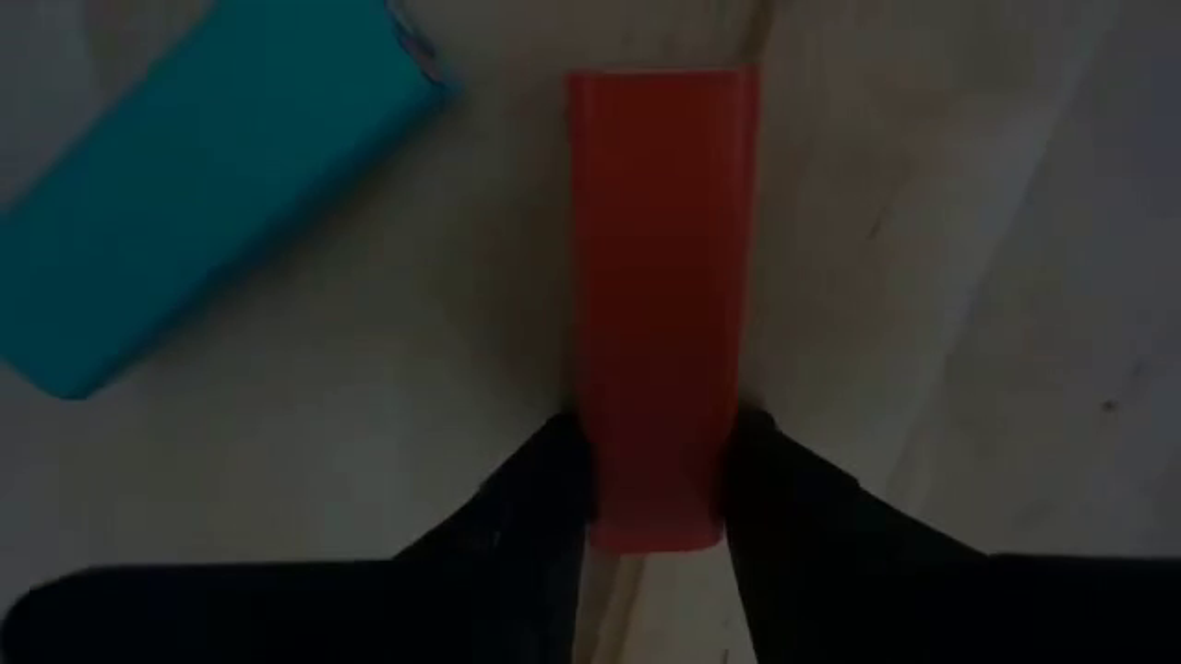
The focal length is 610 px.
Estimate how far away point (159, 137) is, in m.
0.067
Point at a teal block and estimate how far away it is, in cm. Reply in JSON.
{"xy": [194, 185], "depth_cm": 6.9}
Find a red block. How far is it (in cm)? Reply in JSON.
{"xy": [659, 277], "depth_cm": 8.3}
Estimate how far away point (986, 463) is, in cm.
10.5
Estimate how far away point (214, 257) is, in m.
0.073
